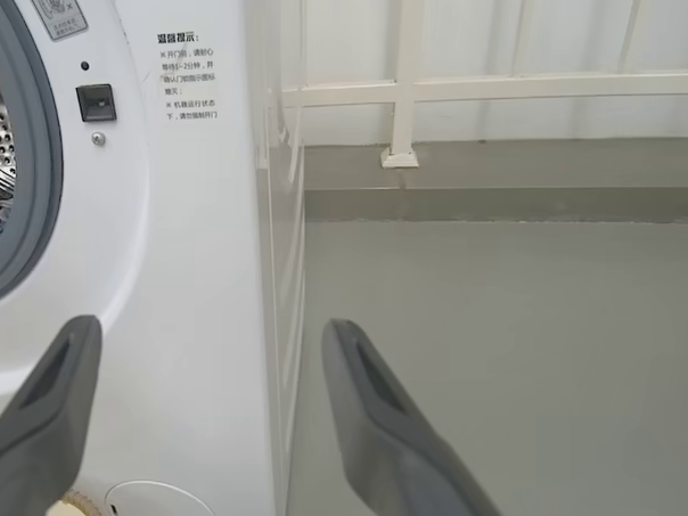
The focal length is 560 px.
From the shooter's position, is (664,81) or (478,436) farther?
(664,81)

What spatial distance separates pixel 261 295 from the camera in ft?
1.195

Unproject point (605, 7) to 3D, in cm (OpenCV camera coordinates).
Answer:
(44.5, -43.7, 108.6)

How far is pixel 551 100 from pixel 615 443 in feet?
2.445

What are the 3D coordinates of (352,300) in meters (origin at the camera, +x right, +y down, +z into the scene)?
(0.011, 0.069, 0.916)

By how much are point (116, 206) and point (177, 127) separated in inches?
3.25

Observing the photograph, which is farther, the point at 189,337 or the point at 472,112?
the point at 472,112

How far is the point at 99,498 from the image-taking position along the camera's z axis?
47.9 cm

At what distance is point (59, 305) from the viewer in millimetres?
390

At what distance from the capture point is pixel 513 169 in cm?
117.8

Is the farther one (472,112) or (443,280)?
(472,112)

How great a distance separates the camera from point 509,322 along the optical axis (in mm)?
883

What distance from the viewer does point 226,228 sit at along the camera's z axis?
1.095 ft

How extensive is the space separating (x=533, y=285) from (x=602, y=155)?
1.356 ft

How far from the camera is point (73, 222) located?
1.158 feet

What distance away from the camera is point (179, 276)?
1.155ft

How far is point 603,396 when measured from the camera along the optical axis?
0.765 m

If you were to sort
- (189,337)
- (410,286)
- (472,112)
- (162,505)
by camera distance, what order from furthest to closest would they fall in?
(472,112) → (410,286) → (162,505) → (189,337)

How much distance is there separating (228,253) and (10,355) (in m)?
0.231

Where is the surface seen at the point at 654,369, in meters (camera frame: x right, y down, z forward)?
(0.377, 0.139, 0.809)

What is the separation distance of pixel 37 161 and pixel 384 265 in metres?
0.735

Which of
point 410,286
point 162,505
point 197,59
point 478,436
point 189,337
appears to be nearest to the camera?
point 197,59

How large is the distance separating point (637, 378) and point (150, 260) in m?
0.668
